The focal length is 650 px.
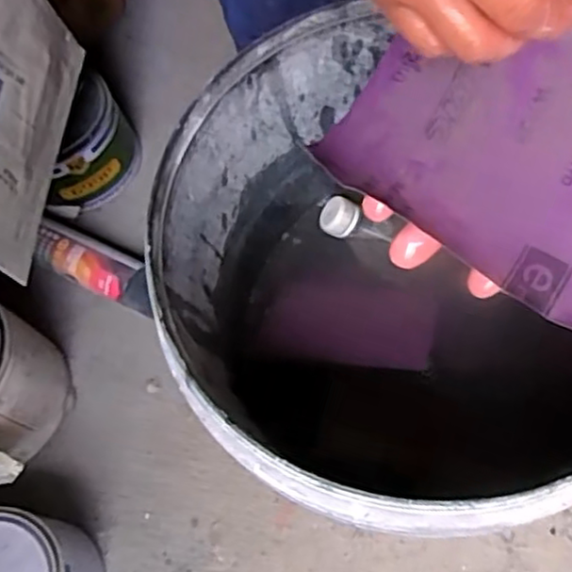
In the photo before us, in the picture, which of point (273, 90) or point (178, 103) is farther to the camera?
point (178, 103)

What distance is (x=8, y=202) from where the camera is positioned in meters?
0.580

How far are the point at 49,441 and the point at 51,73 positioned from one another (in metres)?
0.362

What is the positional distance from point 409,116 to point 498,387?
26.3 cm

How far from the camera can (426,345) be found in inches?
20.56

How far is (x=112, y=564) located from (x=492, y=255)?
52.7 cm

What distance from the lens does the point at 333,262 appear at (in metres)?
0.547

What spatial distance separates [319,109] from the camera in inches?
18.29

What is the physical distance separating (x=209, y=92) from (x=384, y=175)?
0.137 m

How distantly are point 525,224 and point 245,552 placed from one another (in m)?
0.474

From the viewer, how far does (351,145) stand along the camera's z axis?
1.038 feet

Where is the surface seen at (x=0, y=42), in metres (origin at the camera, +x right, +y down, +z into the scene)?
(-0.241, -0.210, 0.609)

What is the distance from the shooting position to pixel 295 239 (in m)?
0.547

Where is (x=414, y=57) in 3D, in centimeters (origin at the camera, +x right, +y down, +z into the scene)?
(6.5, -11.5, 32.2)

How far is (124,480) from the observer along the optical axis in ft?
2.234

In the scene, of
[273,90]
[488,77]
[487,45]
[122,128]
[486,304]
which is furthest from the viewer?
[122,128]

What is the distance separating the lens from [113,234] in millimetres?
827

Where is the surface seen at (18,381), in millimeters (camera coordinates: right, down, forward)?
(-239, 87, 638)

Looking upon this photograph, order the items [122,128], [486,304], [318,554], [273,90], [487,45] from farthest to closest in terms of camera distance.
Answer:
[122,128] > [318,554] > [486,304] > [273,90] > [487,45]

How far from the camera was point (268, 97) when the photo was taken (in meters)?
0.430

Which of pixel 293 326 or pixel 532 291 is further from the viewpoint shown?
pixel 293 326

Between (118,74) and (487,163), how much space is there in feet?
2.408
